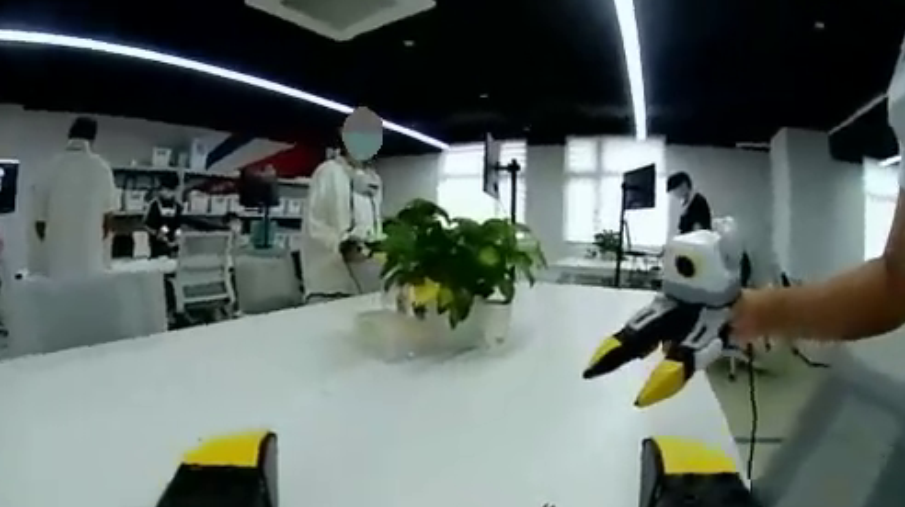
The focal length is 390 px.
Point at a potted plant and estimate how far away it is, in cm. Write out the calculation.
Pixel: (447, 267)
Edges: (443, 318), (467, 220)
Apparent size = √((467 - 443)² + (318 - 220)²) = 101 px
Actual size ≈ 21.4 cm
Distance = focal length · actual size / apparent size = 390 · 21.4 / 101 = 82.6 cm
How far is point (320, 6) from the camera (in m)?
2.191
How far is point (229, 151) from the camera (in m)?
4.967
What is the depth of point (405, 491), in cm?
34.7
